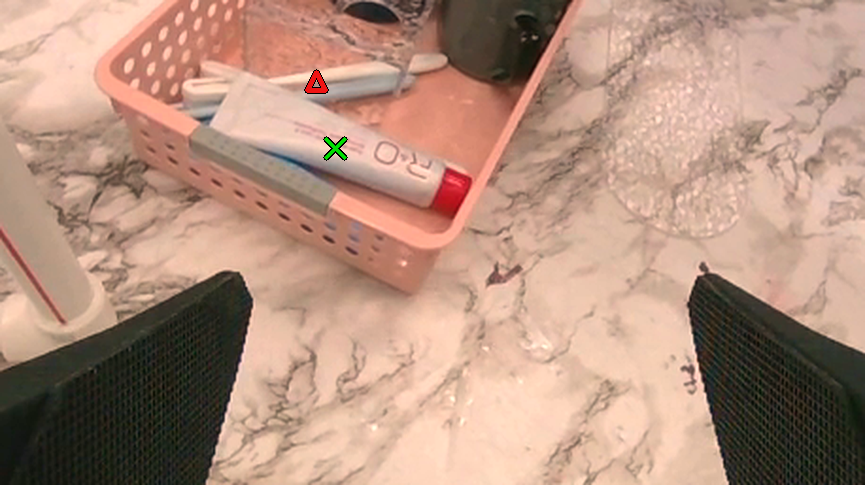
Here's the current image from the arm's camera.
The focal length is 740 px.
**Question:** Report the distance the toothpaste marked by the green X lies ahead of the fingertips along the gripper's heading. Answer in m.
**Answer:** 0.233 m

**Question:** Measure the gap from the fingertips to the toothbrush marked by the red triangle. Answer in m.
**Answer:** 0.361 m

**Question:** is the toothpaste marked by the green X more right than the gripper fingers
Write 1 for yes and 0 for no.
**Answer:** 0

